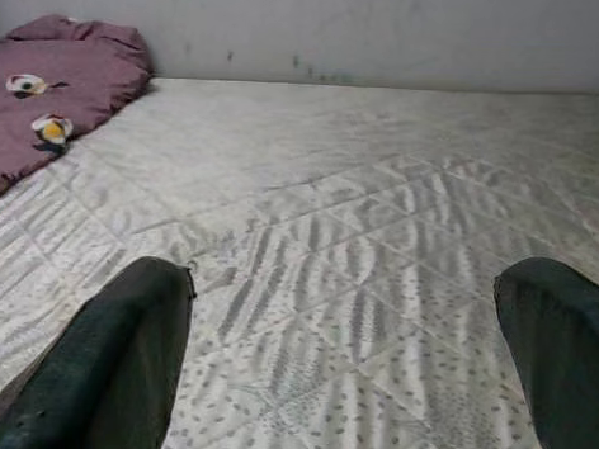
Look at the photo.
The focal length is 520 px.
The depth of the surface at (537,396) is 9 cm.
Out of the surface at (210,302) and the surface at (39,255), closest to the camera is the surface at (210,302).
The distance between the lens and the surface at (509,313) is 10 cm.
